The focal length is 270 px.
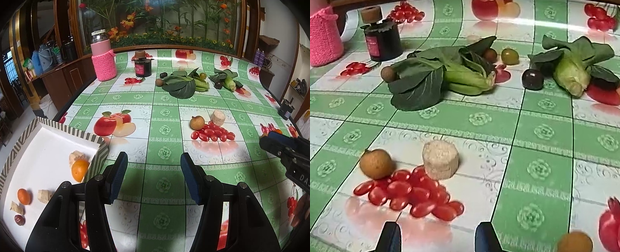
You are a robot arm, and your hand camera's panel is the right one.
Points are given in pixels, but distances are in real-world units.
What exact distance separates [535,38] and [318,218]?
42.5cm

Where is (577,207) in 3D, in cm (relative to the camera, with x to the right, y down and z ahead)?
(8.9, 6.1, 19.6)

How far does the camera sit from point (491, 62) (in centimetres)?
39.2

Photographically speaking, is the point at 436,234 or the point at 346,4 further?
the point at 346,4

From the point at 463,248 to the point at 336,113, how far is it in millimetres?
241

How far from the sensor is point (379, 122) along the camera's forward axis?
298 mm

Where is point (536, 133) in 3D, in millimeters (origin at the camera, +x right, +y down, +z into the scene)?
(72, 6, 267)

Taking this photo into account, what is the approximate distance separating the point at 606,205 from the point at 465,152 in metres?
0.134

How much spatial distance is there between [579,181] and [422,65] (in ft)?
0.760

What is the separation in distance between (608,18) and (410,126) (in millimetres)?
391

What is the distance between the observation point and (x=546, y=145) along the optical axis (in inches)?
9.96

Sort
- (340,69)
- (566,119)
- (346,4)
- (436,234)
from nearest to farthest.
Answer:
1. (436,234)
2. (566,119)
3. (340,69)
4. (346,4)

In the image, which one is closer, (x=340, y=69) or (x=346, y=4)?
(x=340, y=69)

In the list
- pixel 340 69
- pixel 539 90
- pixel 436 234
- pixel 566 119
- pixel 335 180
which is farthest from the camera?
pixel 340 69

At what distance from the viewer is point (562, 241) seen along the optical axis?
0.160 metres

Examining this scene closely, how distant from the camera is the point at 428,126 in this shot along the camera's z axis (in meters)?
0.285

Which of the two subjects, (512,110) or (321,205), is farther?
(512,110)

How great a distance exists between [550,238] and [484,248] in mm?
103

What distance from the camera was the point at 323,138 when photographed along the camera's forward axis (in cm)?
28.4

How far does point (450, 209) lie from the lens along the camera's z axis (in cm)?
20.2

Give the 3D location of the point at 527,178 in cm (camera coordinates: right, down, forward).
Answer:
(5.3, 4.3, 22.2)

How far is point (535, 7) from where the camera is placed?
1.489 feet

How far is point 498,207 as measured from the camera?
0.661 ft
